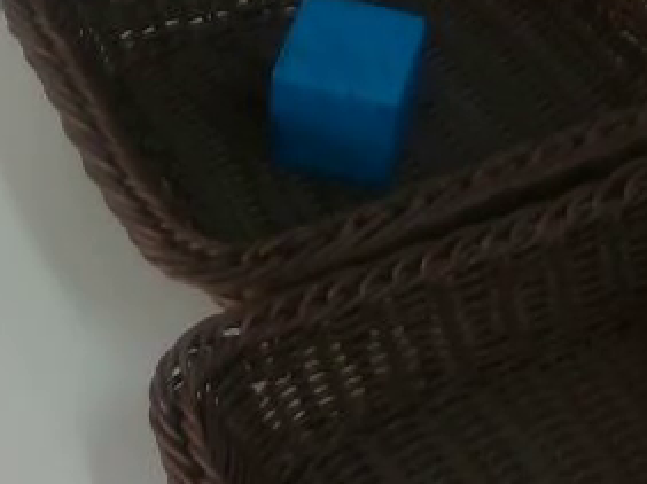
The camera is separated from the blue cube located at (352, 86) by 52.4 cm.
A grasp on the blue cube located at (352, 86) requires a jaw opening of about 5.3 cm.
